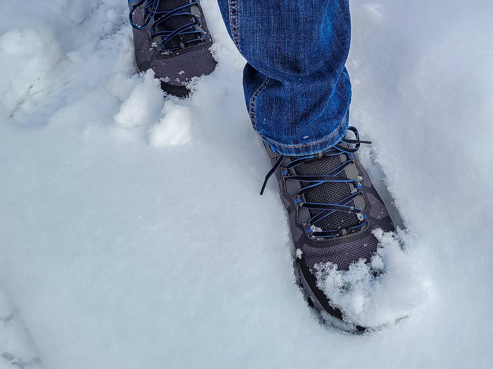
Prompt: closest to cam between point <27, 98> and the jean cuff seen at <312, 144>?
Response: The jean cuff seen at <312, 144>.

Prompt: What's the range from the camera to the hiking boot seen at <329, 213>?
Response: 588 mm.

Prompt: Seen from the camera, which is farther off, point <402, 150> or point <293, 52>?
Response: Point <402, 150>.

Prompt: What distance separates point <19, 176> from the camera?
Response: 654 mm.

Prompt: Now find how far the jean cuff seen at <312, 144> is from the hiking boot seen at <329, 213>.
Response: 84 mm.

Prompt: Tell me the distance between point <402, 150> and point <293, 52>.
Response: 237 mm.

